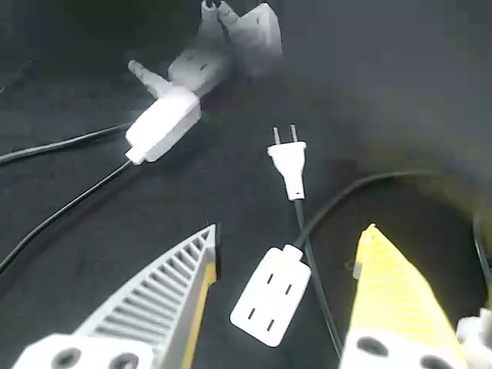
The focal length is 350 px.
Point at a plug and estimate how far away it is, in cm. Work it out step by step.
Pixel: (269, 301)
Endpoints: (251, 335), (297, 249)
Span in pixels = sqrt((297 - 251)^2 + (335 - 249)^2) = 98 px
True span ≈ 5.7 cm
Depth = focal length * true span / span in pixels = 350 * 5.7 / 98 = 20.4 cm
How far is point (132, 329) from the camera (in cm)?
8.2
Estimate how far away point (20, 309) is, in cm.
19.9
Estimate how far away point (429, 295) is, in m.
0.09
